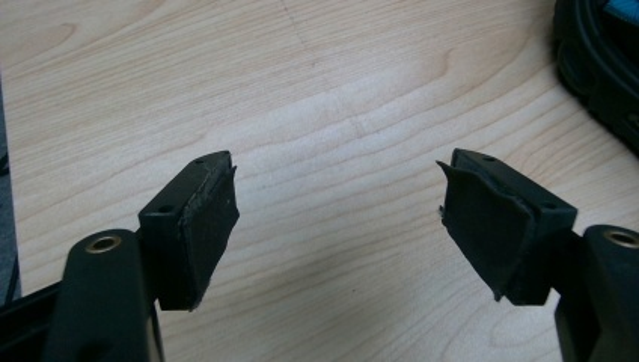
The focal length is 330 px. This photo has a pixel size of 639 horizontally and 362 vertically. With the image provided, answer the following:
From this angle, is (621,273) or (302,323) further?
(302,323)

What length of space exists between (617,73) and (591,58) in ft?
0.040

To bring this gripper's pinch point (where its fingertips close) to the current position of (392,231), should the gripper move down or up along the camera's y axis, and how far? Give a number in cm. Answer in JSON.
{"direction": "down", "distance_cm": 2.6}

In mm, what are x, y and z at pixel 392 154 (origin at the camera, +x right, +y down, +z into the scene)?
(34, -13, 154)

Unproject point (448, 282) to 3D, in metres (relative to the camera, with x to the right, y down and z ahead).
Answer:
(0.053, 0.042, 0.135)

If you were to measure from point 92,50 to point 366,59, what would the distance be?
147mm

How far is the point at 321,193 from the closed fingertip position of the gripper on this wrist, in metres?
0.041

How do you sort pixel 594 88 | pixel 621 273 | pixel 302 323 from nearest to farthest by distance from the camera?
pixel 621 273 < pixel 302 323 < pixel 594 88

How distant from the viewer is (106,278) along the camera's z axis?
6.0 centimetres

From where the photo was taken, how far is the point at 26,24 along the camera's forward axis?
7.09 inches

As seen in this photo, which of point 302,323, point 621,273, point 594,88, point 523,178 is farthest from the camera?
point 594,88

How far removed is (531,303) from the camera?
79 millimetres

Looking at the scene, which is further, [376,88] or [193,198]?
[376,88]

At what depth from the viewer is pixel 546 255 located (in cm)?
7.4

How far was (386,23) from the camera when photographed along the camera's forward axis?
0.181 meters

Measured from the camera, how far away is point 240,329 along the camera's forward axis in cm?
12.9

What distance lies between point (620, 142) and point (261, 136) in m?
0.173

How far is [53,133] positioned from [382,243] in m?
0.165

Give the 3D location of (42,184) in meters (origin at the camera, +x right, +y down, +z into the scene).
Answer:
(-0.127, 0.002, 0.149)

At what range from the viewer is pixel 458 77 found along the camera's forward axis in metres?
0.169

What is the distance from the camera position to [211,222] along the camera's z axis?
86 millimetres

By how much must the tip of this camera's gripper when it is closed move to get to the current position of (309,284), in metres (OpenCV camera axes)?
(-0.009, 0.047, 0.027)

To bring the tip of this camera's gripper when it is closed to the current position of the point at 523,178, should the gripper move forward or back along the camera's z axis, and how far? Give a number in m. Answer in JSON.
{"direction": "back", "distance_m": 0.024}

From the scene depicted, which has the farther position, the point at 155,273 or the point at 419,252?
the point at 419,252

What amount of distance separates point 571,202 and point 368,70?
0.373 feet

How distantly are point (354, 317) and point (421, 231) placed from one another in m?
0.046

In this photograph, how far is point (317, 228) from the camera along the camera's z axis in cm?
14.2
